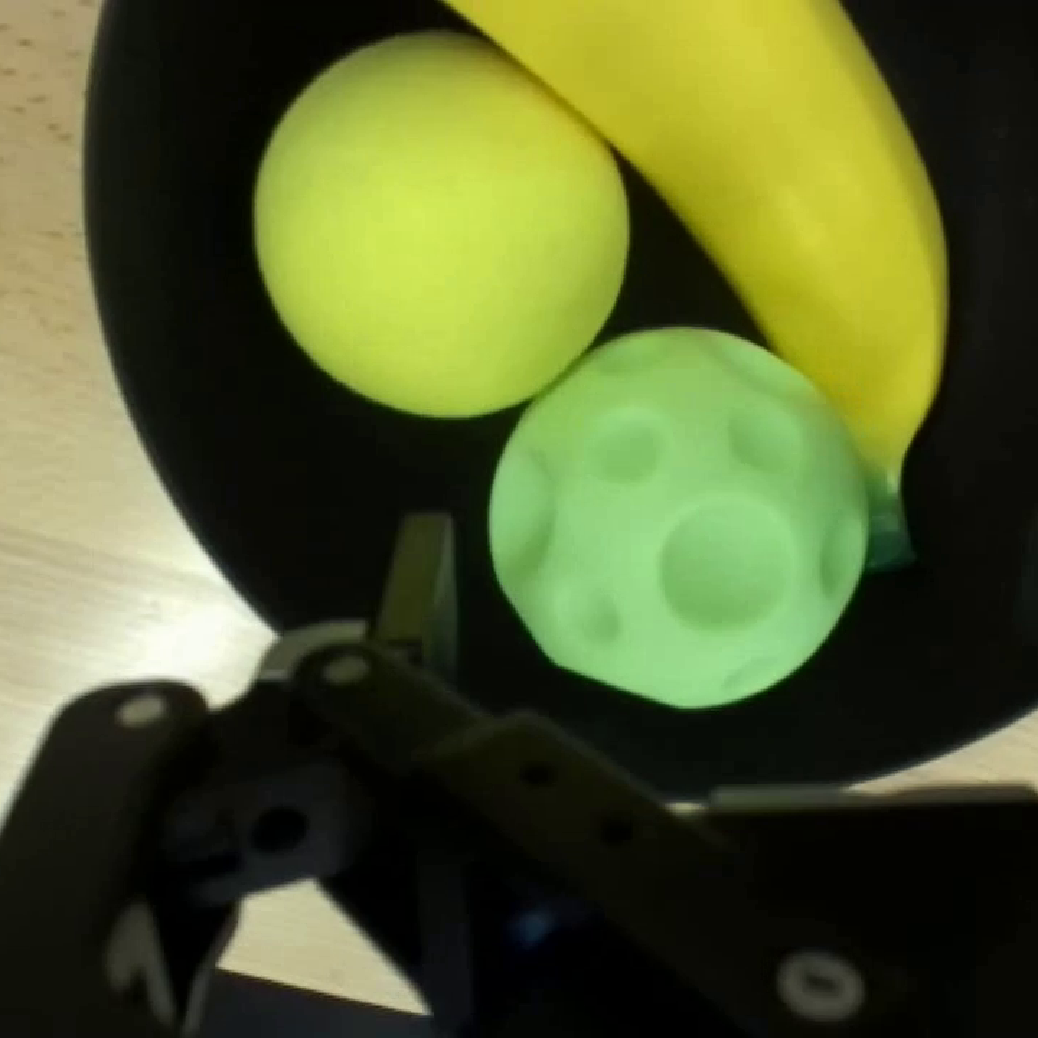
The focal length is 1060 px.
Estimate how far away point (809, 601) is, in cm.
15.8
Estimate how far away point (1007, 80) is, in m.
0.177
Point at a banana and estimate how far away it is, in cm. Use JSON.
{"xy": [800, 186], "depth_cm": 15.5}
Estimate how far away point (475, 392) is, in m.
0.158
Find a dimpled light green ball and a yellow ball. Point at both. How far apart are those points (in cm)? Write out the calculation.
Dimpled light green ball: at (676, 505), depth: about 15.3 cm
Yellow ball: at (438, 222), depth: about 14.4 cm
Offset across the image: about 5.0 cm
Depth offset = 15.3 - 14.4 = 0.9 cm
Total distance = sqrt(offset across the image^2 + depth offset^2) = sqrt(5.0^2 + 0.9^2) = 5.1 cm
